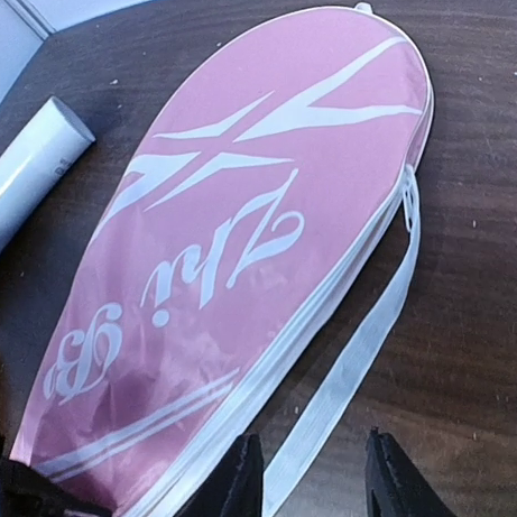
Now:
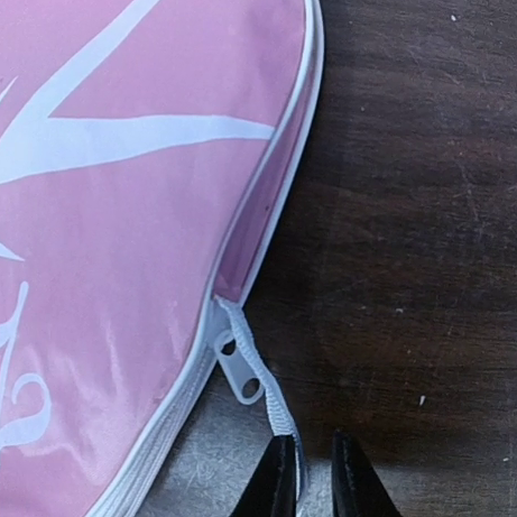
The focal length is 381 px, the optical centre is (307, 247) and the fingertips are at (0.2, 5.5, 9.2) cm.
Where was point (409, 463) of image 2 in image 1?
[470, 257]
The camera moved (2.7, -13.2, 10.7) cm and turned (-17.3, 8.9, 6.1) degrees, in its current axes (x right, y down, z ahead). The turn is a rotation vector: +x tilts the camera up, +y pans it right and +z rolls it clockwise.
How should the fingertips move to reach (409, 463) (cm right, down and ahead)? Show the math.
Same point in image 1: (470, 257)
Lens distortion: too large to triangulate
Depth ~ 10.1 cm
Right of the camera ~ 3.1 cm
Down from the camera ~ 6.6 cm
From the fingertips = (right, down, depth) - fingertips = (3.1, 6.6, 10.1) - (0.2, 5.5, 9.2) = (2.9, 1.1, 0.9) cm
If I closed now, would that point be between the fingertips? maybe
